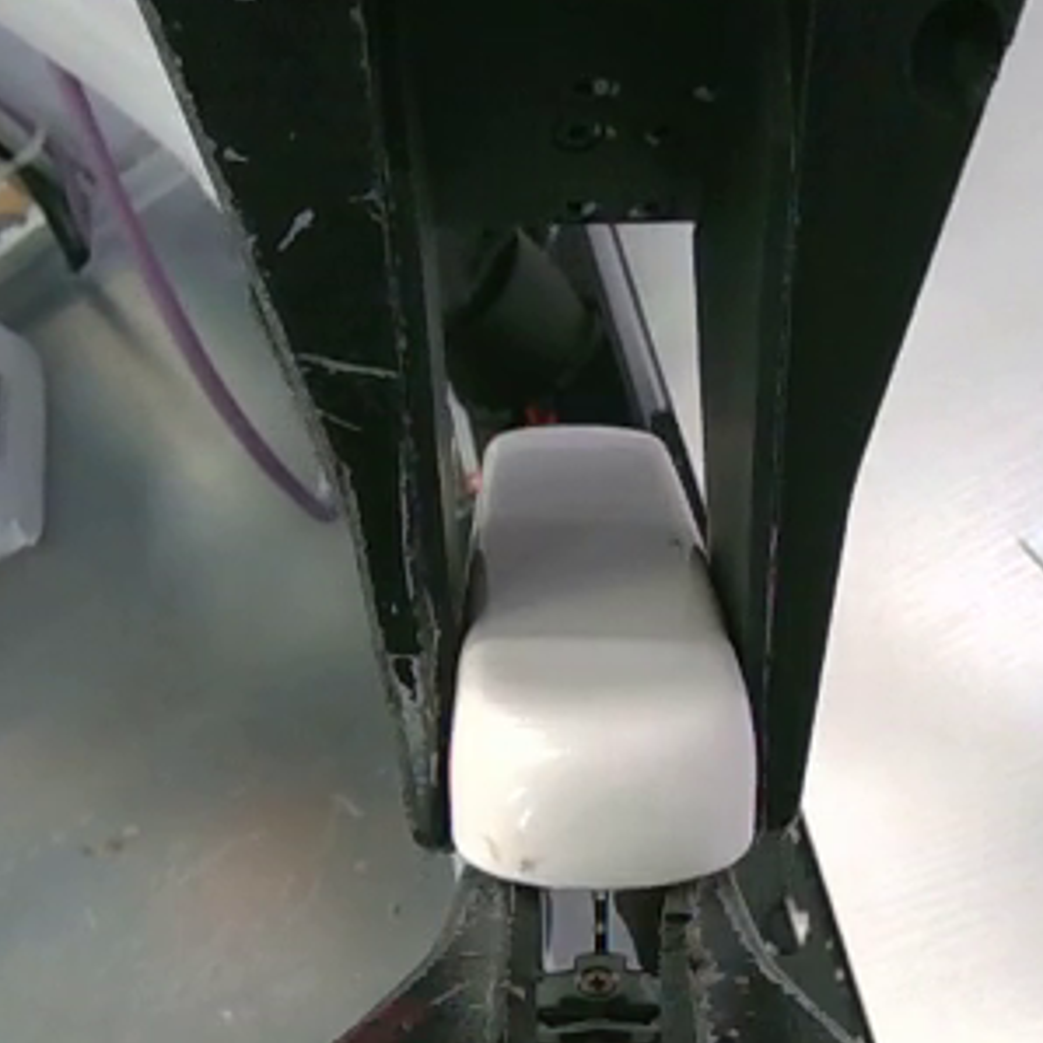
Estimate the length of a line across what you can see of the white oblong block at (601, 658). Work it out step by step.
Physical size: about 2.6 cm
Opposite edges: (460, 658), (733, 658)
Size in the image = 733 - 460 = 273 px
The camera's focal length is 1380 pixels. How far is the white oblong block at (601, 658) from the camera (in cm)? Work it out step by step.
Distance from the camera = focal length * physical size / size in the image = 1380 * 2.6 / 273 = 13.1 cm
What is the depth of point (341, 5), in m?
0.103
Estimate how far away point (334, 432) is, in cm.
12.1
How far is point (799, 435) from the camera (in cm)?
12.5
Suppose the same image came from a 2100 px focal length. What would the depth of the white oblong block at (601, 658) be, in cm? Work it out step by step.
Distance from the camera = focal length * physical size / size in the image = 2100 * 2.6 / 273 = 20.0 cm
